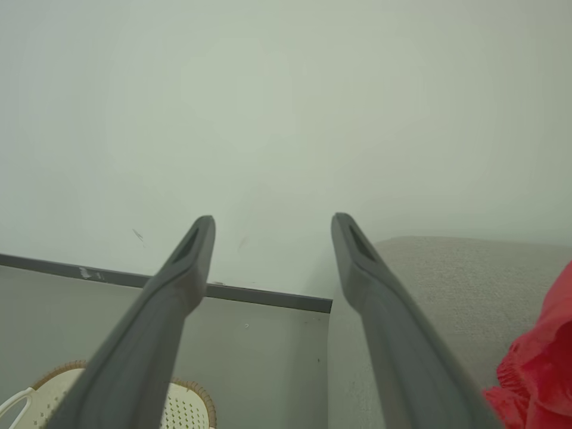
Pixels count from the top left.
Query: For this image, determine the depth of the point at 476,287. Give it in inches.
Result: 12.8
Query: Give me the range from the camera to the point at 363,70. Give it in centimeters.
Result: 42.5
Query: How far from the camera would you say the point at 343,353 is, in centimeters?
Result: 36.3
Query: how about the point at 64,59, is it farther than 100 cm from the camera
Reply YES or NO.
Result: NO
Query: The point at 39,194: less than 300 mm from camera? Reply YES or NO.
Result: NO
